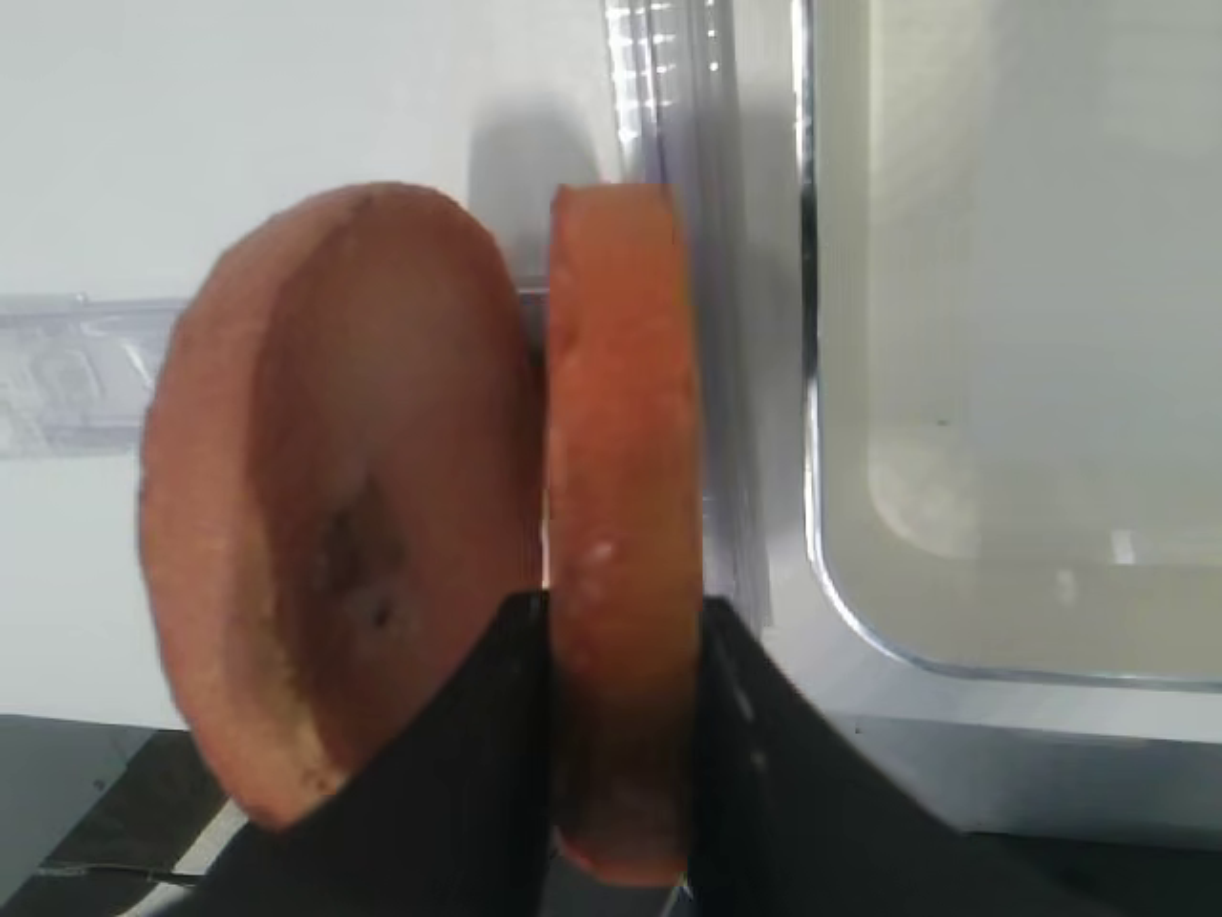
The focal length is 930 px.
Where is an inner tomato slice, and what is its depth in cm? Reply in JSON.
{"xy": [621, 554], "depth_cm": 9.4}
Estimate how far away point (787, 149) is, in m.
0.162
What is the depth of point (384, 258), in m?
0.127
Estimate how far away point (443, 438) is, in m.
0.140
